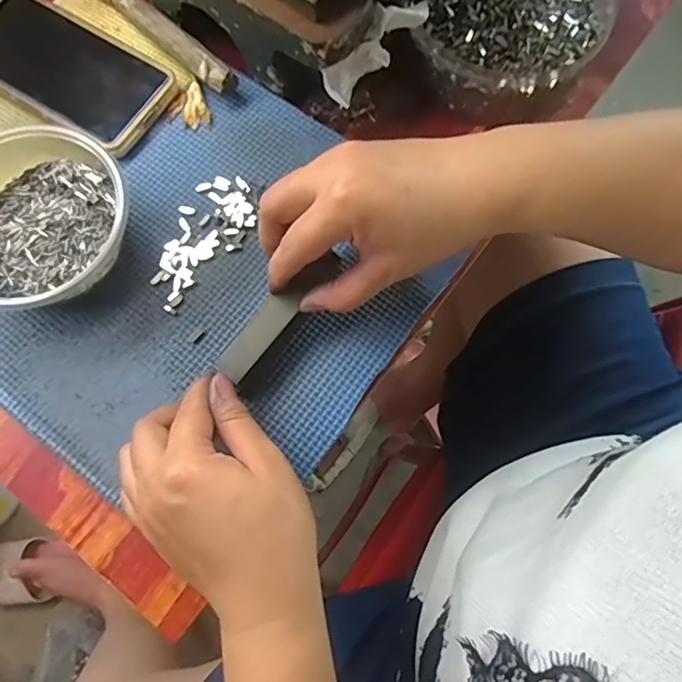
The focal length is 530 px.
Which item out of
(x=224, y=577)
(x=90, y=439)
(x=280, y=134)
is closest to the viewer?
(x=224, y=577)

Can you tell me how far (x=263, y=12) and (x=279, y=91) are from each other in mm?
60

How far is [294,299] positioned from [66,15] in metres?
0.285

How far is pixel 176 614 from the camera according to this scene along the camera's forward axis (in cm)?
28.7

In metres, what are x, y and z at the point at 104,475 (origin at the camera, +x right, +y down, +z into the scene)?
(-0.137, 0.078, 0.297)

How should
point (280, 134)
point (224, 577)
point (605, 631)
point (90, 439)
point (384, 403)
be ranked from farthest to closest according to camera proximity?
point (384, 403), point (280, 134), point (90, 439), point (224, 577), point (605, 631)

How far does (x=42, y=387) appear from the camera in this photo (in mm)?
312

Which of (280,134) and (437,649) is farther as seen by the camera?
(280,134)

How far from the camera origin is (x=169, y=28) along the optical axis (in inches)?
14.56

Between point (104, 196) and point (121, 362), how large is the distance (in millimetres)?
101

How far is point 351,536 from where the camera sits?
1.052 m

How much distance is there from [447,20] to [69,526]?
0.404 metres

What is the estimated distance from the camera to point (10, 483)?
301 millimetres

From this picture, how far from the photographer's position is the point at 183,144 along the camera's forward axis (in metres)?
0.365

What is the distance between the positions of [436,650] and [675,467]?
190mm

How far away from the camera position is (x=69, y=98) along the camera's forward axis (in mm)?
360

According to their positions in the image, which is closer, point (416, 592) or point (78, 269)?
point (78, 269)

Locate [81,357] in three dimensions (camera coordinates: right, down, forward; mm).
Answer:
(-161, 11, 318)

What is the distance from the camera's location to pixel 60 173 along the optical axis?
0.324m

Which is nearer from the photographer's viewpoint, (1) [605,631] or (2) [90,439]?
(1) [605,631]

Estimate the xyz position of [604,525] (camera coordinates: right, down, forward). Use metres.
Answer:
(0.105, 0.074, 0.216)

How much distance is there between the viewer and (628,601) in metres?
0.189

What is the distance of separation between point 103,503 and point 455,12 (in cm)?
39.1
